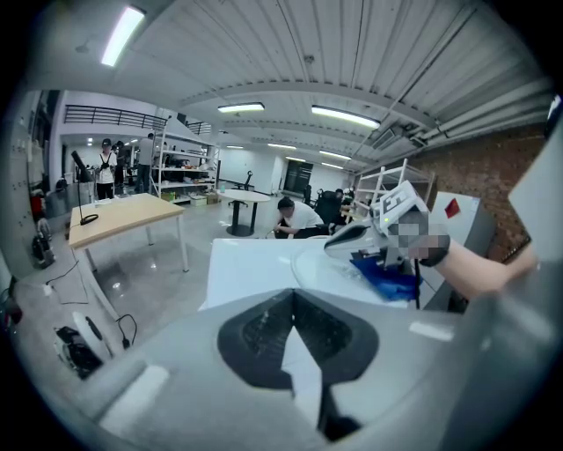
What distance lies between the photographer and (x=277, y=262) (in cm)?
25.8

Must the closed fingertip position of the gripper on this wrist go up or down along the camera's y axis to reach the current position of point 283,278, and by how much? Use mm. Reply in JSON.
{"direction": "down", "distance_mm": 44}

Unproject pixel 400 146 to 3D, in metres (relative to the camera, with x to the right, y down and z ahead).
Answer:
(2.466, -1.658, 2.082)

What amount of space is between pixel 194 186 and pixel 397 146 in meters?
5.81

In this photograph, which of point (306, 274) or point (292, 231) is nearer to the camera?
point (306, 274)

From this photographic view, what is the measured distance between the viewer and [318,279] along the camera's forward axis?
225mm

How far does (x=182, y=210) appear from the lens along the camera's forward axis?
105.9cm

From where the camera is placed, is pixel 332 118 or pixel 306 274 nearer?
pixel 306 274

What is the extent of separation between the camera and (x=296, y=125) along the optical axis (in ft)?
10.92

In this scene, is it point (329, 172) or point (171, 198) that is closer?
point (171, 198)

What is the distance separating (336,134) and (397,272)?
4.08 metres

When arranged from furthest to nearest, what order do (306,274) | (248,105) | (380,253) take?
1. (248,105)
2. (306,274)
3. (380,253)

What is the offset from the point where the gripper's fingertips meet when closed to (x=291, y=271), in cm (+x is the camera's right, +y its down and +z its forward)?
(0.1, 3.9, 13.0)

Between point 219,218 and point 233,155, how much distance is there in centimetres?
402.1

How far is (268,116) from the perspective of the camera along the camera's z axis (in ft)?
10.31

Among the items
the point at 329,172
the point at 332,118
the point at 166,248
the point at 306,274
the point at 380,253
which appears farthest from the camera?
the point at 329,172

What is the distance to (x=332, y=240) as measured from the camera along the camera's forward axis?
0.27 m

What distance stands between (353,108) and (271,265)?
10.135 ft

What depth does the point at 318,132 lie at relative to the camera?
3.24 m

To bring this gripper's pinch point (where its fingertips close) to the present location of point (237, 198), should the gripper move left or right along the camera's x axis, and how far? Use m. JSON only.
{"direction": "left", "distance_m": 0.764}

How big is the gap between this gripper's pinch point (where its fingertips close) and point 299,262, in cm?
15.9

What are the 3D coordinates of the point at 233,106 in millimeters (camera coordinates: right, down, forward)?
(-1104, -2425, 2089)

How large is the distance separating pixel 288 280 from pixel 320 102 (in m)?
3.13

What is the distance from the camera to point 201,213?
291.8 cm

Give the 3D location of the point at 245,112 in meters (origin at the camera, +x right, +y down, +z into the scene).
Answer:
(-1.141, -3.087, 2.947)

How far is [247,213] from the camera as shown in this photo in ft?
11.96

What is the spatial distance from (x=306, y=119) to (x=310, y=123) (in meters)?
0.26
